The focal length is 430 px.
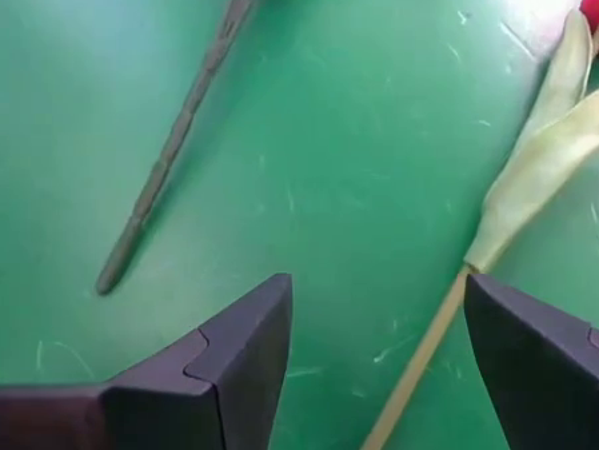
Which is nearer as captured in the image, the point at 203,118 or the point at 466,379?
the point at 466,379

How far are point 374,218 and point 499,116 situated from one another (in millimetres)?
63

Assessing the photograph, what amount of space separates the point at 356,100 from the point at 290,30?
0.042m

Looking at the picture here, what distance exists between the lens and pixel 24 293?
136mm

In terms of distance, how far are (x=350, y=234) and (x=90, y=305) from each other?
80 millimetres

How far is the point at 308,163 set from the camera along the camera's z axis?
14.8 centimetres

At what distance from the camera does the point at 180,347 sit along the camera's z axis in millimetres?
70

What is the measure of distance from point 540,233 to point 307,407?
0.298ft

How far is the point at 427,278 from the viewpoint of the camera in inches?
5.13

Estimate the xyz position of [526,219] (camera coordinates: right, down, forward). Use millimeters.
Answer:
(66, -2, 119)

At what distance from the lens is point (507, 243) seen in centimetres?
12.0

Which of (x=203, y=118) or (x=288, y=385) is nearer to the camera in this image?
(x=288, y=385)

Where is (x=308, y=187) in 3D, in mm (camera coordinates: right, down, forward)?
(4, -12, 144)

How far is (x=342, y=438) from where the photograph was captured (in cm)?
11.5

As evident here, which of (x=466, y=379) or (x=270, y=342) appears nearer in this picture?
(x=270, y=342)

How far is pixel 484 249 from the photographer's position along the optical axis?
121 millimetres

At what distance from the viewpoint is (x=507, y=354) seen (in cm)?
8.2

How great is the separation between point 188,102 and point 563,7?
15.8 centimetres

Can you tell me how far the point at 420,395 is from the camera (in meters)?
0.118

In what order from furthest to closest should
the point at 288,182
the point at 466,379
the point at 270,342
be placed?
the point at 288,182, the point at 466,379, the point at 270,342

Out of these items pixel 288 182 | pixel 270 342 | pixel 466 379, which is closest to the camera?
pixel 270 342

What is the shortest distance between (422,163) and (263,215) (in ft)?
0.186

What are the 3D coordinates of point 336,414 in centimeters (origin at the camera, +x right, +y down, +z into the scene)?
(1.0, 5.1, 11.8)
